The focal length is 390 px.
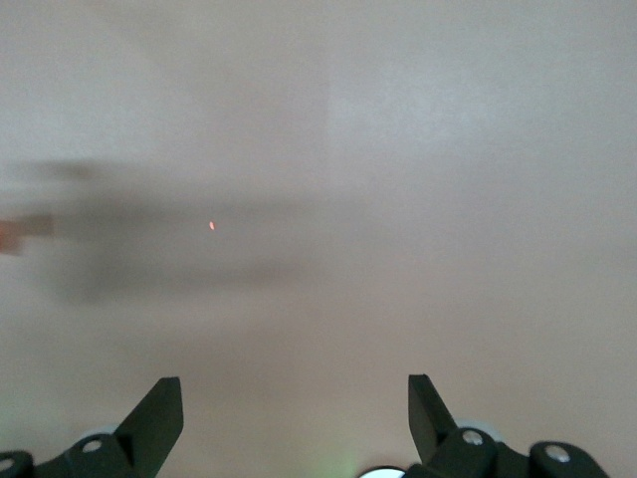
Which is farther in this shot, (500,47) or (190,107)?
(190,107)

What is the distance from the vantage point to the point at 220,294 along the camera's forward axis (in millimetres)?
651

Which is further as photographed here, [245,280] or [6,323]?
[6,323]

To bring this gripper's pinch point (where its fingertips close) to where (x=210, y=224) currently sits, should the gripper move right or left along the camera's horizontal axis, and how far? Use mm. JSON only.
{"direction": "left", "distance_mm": 168}

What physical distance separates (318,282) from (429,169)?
0.815ft

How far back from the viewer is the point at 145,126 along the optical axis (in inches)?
23.50

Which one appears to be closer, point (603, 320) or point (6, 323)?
point (603, 320)

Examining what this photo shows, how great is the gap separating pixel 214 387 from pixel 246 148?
1.399ft

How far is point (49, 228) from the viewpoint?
0.647 m

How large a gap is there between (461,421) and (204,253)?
1.736ft

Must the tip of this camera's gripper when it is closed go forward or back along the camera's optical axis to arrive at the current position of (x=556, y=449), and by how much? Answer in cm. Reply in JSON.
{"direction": "back", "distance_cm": 6.8}

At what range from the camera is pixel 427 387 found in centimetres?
13.5

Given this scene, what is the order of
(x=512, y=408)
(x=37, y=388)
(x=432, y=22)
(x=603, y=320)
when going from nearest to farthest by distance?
(x=432, y=22) < (x=603, y=320) < (x=512, y=408) < (x=37, y=388)

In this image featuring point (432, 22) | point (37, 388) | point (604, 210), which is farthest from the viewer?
point (37, 388)

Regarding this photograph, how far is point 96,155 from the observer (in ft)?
2.011

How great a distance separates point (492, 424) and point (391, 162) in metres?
0.487

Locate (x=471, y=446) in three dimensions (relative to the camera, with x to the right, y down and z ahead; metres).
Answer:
(0.039, 0.054, 0.100)

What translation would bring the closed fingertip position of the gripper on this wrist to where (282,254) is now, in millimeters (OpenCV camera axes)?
(-52, -37, 463)

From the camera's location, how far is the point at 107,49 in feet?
1.884

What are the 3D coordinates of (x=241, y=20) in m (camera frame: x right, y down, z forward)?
(-0.115, -0.318, 0.552)

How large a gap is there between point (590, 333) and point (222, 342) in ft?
2.003

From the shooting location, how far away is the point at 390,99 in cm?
56.1

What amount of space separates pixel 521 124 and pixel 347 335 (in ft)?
1.376

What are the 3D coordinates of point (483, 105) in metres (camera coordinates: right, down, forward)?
(0.234, -0.196, 0.553)

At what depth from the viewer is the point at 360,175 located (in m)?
0.589

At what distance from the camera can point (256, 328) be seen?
2.165 ft

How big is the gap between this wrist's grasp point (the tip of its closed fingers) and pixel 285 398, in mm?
571
